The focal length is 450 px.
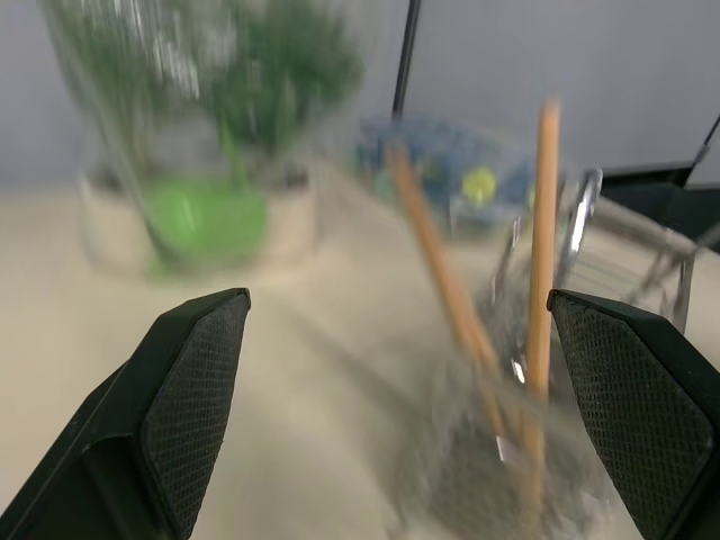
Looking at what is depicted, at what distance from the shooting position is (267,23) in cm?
27.2

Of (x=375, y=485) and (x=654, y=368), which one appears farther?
(x=375, y=485)

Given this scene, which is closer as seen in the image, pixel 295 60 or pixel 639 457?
pixel 639 457

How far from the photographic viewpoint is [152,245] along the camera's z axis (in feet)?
1.264

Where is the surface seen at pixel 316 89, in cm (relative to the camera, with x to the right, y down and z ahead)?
(-3.0, -13.3, 32.1)

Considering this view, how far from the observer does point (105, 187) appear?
39.0cm

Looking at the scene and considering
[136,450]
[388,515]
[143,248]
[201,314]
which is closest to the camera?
[136,450]

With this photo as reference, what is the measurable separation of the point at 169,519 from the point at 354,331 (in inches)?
12.23

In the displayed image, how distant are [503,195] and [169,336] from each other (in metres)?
0.466

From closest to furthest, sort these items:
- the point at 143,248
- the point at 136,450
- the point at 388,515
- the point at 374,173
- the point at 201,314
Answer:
the point at 136,450 → the point at 201,314 → the point at 388,515 → the point at 143,248 → the point at 374,173

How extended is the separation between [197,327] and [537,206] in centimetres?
18.0

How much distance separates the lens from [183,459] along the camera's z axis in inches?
2.62

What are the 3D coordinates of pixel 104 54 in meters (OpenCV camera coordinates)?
(-0.167, -0.145, 0.290)

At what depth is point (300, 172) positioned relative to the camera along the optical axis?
17.50 inches

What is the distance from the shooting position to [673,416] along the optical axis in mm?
63

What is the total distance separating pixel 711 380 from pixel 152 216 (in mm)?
375

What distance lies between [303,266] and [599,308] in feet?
1.225

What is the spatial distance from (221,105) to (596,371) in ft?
1.007

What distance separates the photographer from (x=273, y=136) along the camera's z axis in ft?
1.141

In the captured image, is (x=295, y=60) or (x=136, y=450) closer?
(x=136, y=450)

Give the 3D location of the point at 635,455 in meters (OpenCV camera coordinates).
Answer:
(0.045, 0.029, 0.071)

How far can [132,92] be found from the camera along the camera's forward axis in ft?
1.009

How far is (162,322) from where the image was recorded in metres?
0.077
